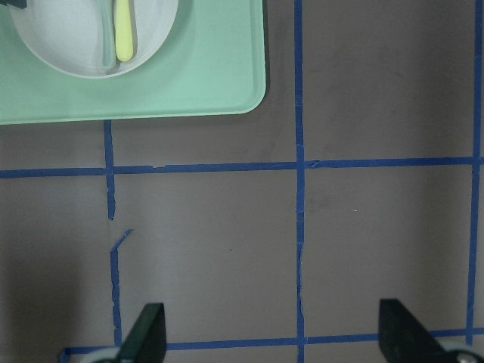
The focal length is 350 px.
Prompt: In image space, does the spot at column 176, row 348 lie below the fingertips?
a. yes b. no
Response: a

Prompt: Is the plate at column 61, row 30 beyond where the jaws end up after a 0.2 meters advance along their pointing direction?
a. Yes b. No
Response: a

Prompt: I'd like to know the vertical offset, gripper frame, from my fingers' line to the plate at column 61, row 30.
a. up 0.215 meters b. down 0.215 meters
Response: a

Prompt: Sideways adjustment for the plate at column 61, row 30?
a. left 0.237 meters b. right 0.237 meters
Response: a

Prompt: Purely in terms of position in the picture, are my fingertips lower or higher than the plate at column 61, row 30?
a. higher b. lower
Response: b

